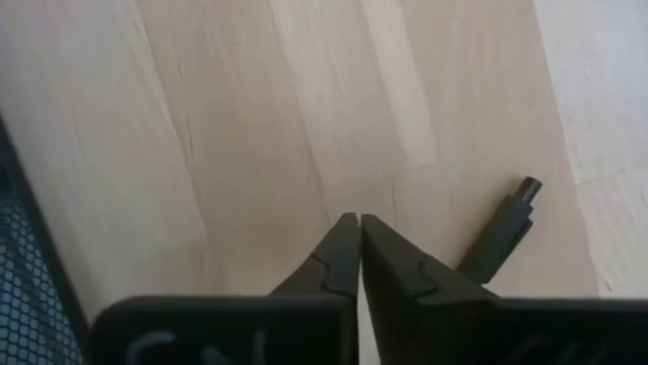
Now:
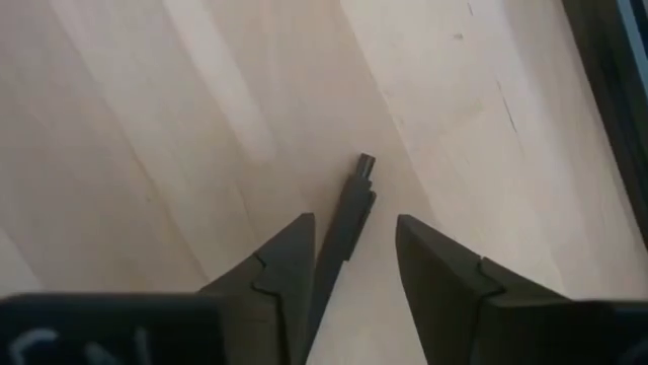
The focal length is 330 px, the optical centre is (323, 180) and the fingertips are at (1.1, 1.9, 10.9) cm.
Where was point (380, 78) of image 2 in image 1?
[563, 101]
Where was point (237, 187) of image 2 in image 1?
[390, 185]
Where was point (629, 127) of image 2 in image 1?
out of view
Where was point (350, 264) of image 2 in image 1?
[490, 286]
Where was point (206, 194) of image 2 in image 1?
[360, 186]
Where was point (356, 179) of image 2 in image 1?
[515, 202]
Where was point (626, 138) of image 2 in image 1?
out of view
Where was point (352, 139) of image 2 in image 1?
[518, 158]
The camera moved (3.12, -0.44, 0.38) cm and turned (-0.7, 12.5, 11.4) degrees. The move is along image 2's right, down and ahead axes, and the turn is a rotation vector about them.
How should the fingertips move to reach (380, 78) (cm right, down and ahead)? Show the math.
Match in image 1: (563, 101)
Lens distortion: small
With the camera's turn undone = (563, 101) rotated by (0.7, -12.5, -11.4) degrees = (450, 72)
Parallax in x = 450 − 380 = 70 px
Pixels from centre = 450 − 323 = 127 px
Depth = (focal length × move right − pixels from centre × move ahead) ÷ parallax = (330 × 3.12 − 127 × 0.38) ÷ 70 = (1029.6 − 48.26) ÷ 70 = 981.34 ÷ 70 = 14.0 cm
Right of the camera = (x − centre x) × depth ÷ focal length = (380 − 323) × 14.0 ÷ 330 = 2.4 cm
Down from the camera = (y − centre y) × depth ÷ focal length = (78 − 180) × 14.0 ÷ 330 = -4.3 cm
From the fingertips = (right, down, depth) − fingertips = (2.4, -4.3, 14.0) − (1.1, 1.9, 10.9) = (1.3, -6.2, 3.1) cm
Between the fingers? no
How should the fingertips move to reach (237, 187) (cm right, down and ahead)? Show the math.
Match in image 1: (390, 185)
Lens distortion: small
With the camera's turn undone = (390, 185) rotated by (0.7, -12.5, -11.4) degrees = (317, 175)
Parallax in x = 317 − 237 = 80 px
Pixels from centre = 317 − 323 = -6 px
Depth = (focal length × move right − pixels from centre × move ahead) ÷ parallax = (330 × 3.12 − (-6) × 0.38) ÷ 80 = (1029.6 − (-2.28)) ÷ 80 = 1031.88 ÷ 80 = 12.9 cm
Right of the camera = (x − centre x) × depth ÷ focal length = (237 − 323) × 12.9 ÷ 330 = -3.4 cm
Down from the camera = (y − centre y) × depth ÷ focal length = (187 − 180) × 12.9 ÷ 330 = 0.3 cm
From the fingertips = (right, down, depth) − fingertips = (-3.4, 0.3, 12.9) − (1.1, 1.9, 10.9) = (-4.5, -1.6, 2.0) cm
Between the fingers? no
